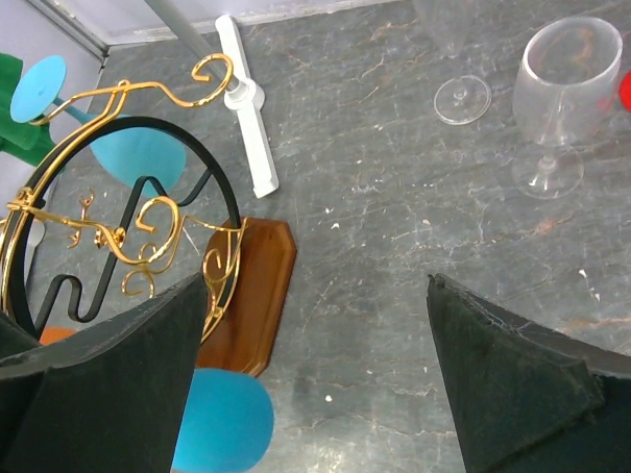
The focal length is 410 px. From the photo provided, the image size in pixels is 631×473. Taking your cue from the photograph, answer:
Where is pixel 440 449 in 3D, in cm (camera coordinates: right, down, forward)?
(12.0, 20.5, 38.4)

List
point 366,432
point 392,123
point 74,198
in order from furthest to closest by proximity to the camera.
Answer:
point 74,198, point 392,123, point 366,432

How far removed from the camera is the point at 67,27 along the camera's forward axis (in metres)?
0.794

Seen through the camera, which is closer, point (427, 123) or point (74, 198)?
point (427, 123)

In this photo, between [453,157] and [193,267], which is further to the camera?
[193,267]

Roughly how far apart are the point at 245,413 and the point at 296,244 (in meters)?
0.246

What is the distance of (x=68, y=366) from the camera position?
7.1 cm

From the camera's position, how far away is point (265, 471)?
0.445 meters

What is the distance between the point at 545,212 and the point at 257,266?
334mm

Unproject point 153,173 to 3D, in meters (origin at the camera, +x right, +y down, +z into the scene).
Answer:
(-0.194, -0.076, 0.490)

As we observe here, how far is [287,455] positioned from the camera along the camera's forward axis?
442 millimetres

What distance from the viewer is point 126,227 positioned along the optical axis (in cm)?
36.4

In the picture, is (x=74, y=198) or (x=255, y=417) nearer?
(x=255, y=417)

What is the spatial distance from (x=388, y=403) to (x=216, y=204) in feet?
1.187

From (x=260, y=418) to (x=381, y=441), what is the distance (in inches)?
5.93

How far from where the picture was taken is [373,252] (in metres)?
0.477

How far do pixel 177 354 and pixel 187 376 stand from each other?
13 millimetres

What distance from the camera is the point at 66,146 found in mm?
309

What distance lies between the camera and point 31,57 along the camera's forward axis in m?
0.771

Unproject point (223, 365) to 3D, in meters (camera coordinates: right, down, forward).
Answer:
(-0.111, 0.156, 0.492)

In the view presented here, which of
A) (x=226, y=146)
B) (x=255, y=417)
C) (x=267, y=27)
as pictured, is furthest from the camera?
(x=267, y=27)

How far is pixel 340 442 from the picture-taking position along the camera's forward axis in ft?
1.389

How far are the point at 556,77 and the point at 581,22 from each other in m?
0.040
